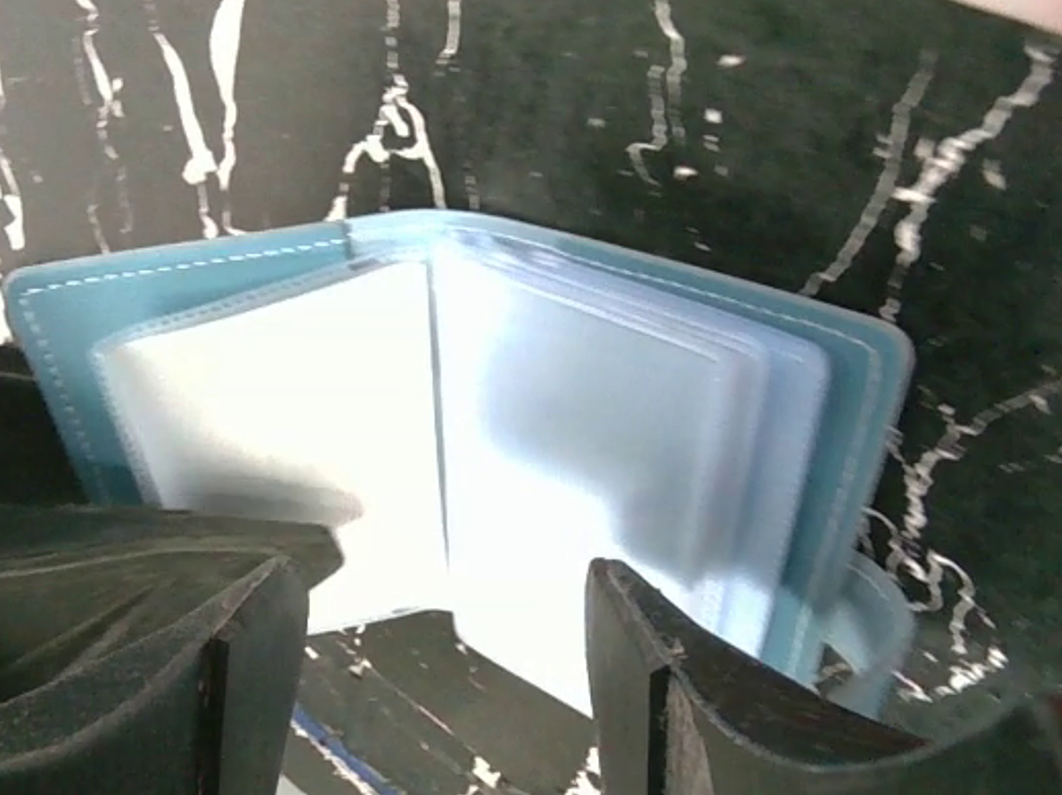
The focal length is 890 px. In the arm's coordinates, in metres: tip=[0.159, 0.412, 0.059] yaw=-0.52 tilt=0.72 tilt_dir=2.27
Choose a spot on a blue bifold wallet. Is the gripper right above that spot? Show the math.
Blue bifold wallet: pixel (480, 390)
Where the gripper would land: (540, 494)
Gap right in the image ≈ -0.014 m
Gap up in the image ≈ 0.017 m
Image right, in the arm's axes = (cos(yaw), sin(yaw)) = (cos(-0.52), sin(-0.52)) = (0.868, -0.497)
Image up, in the arm's axes = (-sin(yaw), cos(yaw)) = (0.497, 0.868)
Move = gap right * image right + gap up * image up = -0.014 * (0.868, -0.497) + 0.017 * (0.497, 0.868) = (-0.004, 0.022) m
New position = tip + move = (0.159, 0.412) + (-0.004, 0.022) = (0.155, 0.434) m
Length of the move = sqrt((-0.004)^2 + 0.022^2) = 0.022 m
Lined up (within 0.02 m)? 0.022 >= 0.02, so no
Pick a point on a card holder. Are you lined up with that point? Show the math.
Card holder: pixel (117, 318)
Where the gripper would land: (540, 494)
Gap right in the image ≈ -0.064 m
Gap up in the image ≈ 0.031 m
Image right, in the arm's axes = (cos(yaw), sin(yaw)) = (cos(-0.52), sin(-0.52)) = (0.868, -0.497)
Image up, in the arm's axes = (-sin(yaw), cos(yaw)) = (0.497, 0.868)
Move = gap right * image right + gap up * image up = -0.064 * (0.868, -0.497) + 0.031 * (0.497, 0.868) = (-0.040, 0.059) m
New position = tip + move = (0.159, 0.412) + (-0.040, 0.059) = (0.119, 0.471) m
Length of the move = sqrt((-0.040)^2 + 0.059^2) = 0.071 m
Lined up (within 0.02 m)? 0.071 >= 0.02, so no
